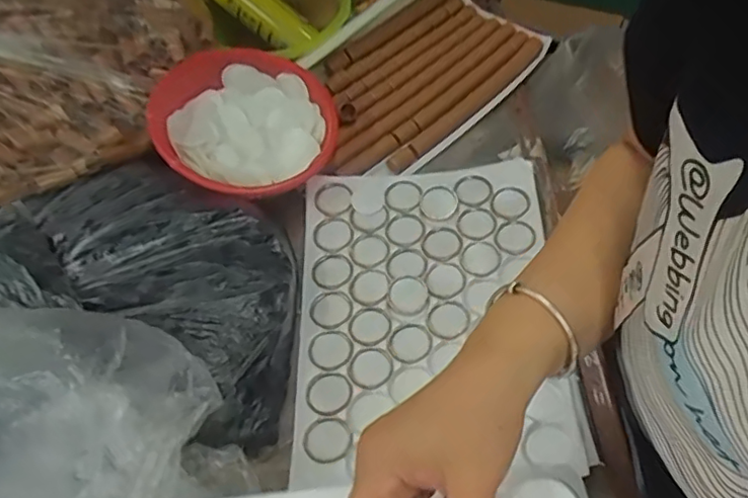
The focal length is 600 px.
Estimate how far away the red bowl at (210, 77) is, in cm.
82.2
